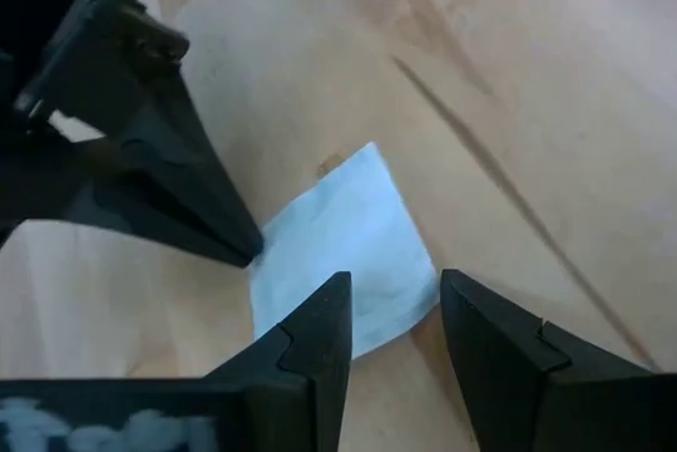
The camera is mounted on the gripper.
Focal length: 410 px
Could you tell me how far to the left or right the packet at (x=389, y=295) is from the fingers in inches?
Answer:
0.2 left
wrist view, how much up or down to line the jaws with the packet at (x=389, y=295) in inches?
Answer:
0.1 down
